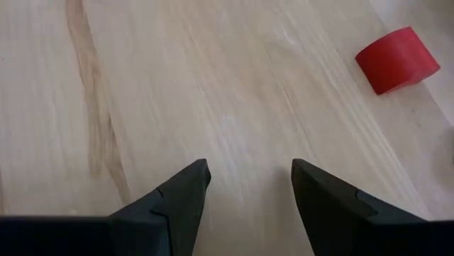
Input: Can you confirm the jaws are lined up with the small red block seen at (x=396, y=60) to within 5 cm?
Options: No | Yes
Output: No
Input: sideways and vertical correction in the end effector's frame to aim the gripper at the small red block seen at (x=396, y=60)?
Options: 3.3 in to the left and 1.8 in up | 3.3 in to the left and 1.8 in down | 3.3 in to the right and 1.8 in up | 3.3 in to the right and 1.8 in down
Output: 3.3 in to the right and 1.8 in up
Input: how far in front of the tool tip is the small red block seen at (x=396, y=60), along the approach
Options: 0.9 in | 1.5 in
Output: 1.5 in
